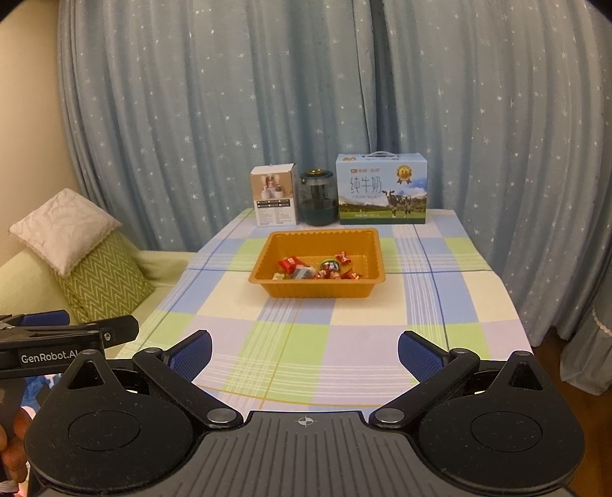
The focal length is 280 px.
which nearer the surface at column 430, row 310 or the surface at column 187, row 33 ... The surface at column 430, row 310
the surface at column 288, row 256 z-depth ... 76 cm
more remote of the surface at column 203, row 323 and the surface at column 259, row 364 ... The surface at column 203, row 323
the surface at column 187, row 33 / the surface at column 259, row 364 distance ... 124 cm
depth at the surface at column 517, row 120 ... 76 cm
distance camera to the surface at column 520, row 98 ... 71 cm
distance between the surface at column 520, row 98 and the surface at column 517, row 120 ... 9 cm
